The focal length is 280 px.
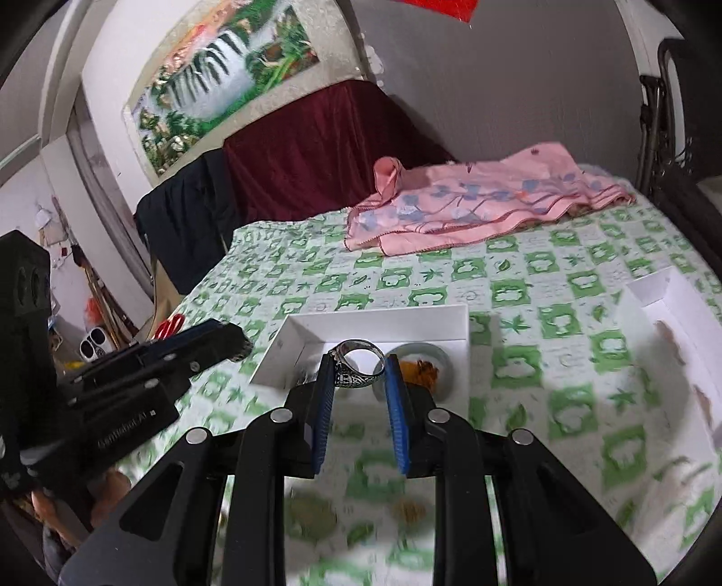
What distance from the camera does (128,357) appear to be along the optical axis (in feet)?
0.42

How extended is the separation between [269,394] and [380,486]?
0.12 m

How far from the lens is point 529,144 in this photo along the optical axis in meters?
0.53

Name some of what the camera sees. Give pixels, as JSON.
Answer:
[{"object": "ornate engraved silver signet ring", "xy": [358, 368]}]

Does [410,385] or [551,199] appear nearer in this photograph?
[410,385]

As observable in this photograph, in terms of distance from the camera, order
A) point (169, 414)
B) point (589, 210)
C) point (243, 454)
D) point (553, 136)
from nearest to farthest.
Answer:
point (243, 454) → point (169, 414) → point (589, 210) → point (553, 136)

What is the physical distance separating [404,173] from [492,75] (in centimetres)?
36.2

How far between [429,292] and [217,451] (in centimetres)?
27.9

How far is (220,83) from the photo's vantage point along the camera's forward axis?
2.035ft

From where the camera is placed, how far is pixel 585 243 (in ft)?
0.88

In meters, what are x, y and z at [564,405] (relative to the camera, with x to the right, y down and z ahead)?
(0.154, 0.083, 0.154)

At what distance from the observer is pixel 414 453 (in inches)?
2.69

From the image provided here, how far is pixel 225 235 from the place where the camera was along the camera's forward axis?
0.88 m

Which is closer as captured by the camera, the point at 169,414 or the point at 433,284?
the point at 169,414

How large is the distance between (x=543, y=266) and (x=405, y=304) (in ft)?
0.57

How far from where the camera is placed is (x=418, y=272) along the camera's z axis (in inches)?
13.58

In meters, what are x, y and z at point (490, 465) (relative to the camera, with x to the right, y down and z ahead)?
(0.039, 0.050, 0.064)

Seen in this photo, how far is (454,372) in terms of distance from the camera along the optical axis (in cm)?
21.8
